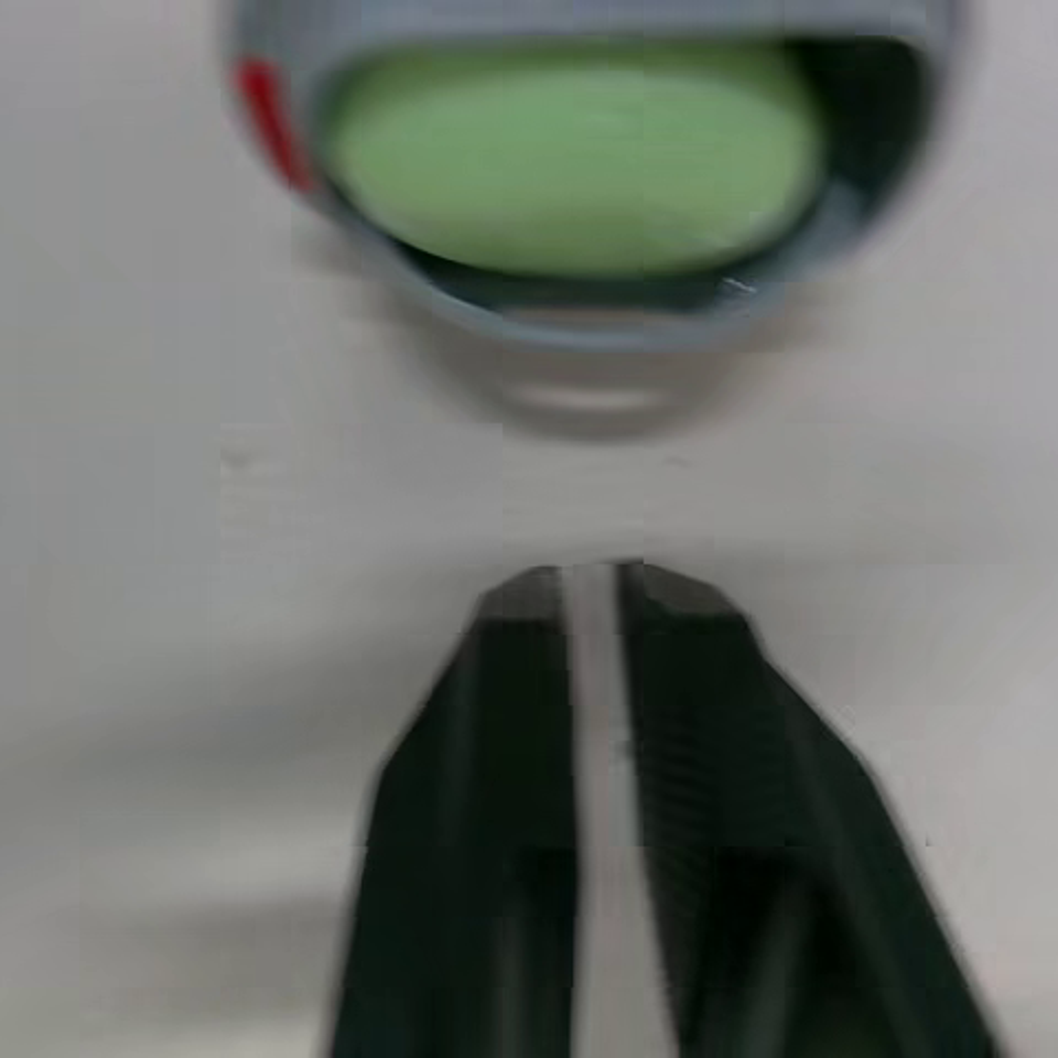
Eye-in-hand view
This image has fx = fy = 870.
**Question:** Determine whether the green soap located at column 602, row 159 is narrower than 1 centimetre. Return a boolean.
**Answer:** false

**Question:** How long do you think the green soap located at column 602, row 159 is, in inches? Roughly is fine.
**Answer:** 2 inches

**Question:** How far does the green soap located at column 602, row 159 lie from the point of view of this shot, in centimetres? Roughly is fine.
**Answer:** 7 centimetres

